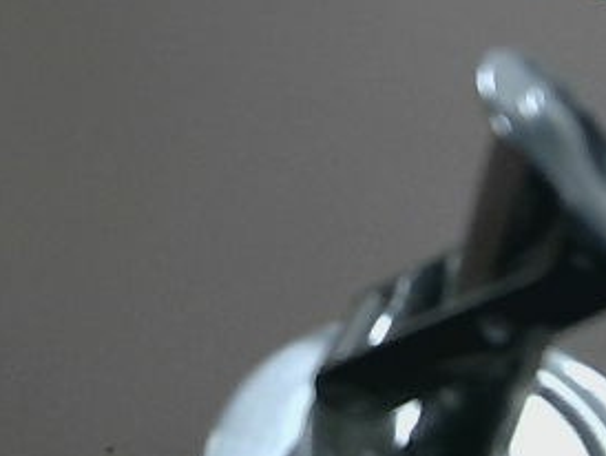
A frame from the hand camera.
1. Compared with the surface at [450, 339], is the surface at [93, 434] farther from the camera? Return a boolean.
true
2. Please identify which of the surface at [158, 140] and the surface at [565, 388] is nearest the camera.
surface at [565, 388]
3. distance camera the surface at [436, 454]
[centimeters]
9.4
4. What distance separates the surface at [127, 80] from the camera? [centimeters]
41.9
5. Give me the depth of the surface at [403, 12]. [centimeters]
48.3
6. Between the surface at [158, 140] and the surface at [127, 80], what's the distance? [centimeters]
4.2
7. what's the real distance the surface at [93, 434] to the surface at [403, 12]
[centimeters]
27.2
